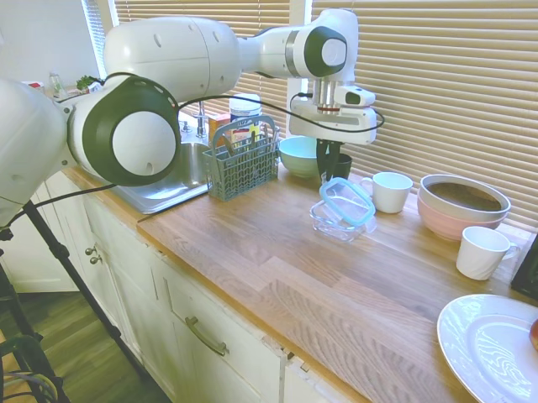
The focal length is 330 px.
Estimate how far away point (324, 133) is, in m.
0.73
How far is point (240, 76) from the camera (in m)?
0.48
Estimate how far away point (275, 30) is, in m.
0.63
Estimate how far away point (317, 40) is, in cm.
56.3
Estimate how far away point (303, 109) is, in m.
0.74
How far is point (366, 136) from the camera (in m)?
0.67
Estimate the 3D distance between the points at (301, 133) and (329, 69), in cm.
18.9
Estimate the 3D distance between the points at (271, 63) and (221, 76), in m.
0.23
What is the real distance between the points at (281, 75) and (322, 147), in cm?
18.6
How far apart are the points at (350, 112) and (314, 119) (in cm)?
8.9
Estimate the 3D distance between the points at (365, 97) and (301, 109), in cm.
15.4
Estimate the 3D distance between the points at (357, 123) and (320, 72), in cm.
14.2
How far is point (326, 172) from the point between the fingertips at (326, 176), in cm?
1.8
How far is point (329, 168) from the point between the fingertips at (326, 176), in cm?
3.0
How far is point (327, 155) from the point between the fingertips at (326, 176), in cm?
5.5
